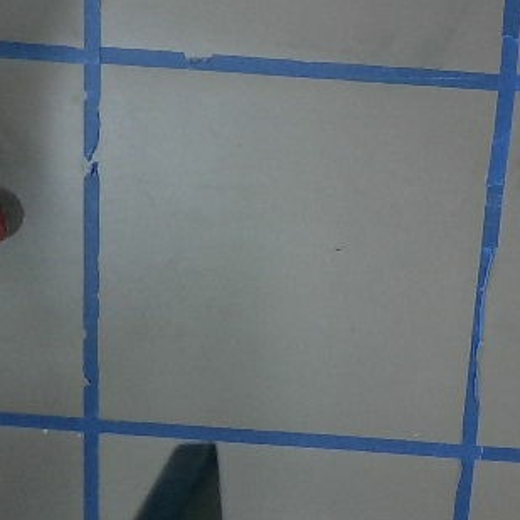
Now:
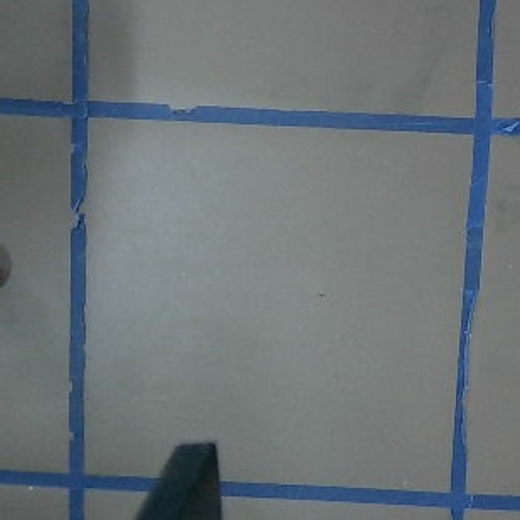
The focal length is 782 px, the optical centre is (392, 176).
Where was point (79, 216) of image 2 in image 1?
[92, 164]
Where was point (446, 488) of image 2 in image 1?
[458, 440]
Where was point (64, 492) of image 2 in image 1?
[79, 435]
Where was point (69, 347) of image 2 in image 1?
[83, 295]
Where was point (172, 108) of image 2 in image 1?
[188, 56]
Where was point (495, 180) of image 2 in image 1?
[518, 138]
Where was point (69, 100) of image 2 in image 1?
[82, 44]
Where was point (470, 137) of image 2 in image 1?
[494, 93]
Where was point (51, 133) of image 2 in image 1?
[63, 79]
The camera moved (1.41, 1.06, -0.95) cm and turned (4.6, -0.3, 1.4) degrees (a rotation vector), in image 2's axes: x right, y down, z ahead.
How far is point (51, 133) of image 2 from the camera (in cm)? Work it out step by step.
In image 1: (63, 79)
Lens distortion: small
With the camera's turn undone = (63, 79) rotated by (-4.6, 0.3, -1.4) degrees = (68, 150)
Shift in x = 68 − 51 = 17 px
Pixels from centre = 68 − 392 = -324 px
Depth = (focal length × move right − pixels from centre × move ahead) ÷ shift = (782 × 1.41 − (-324) × (-0.95)) ÷ 17 = (1102.62 − 307.8) ÷ 17 = 794.82 ÷ 17 = 46.8 cm
